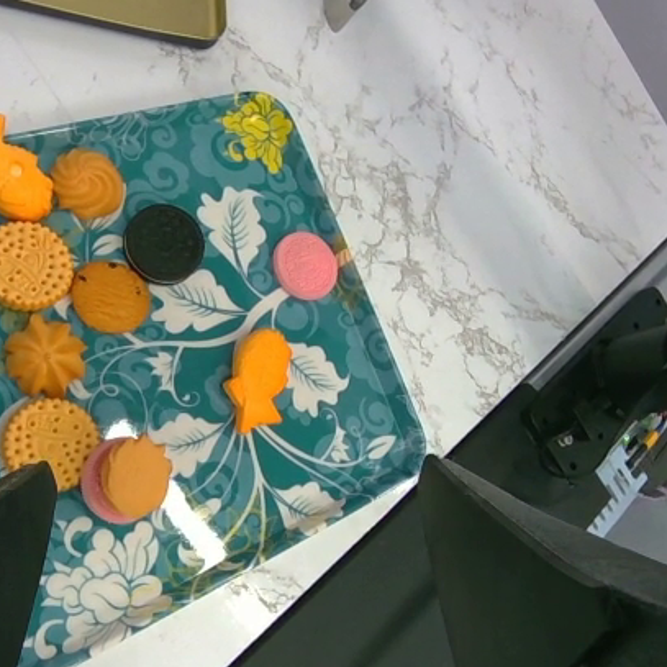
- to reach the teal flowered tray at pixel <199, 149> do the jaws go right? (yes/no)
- No.
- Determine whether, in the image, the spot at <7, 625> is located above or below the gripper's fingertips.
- Below.
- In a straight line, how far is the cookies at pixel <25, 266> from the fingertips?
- 230 millimeters.
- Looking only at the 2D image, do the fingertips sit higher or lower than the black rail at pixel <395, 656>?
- Higher.
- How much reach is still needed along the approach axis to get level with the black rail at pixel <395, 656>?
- 46 millimeters.
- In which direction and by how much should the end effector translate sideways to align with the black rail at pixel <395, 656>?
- 97 millimeters to the right.
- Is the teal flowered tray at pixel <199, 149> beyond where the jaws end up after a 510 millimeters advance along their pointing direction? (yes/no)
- No.
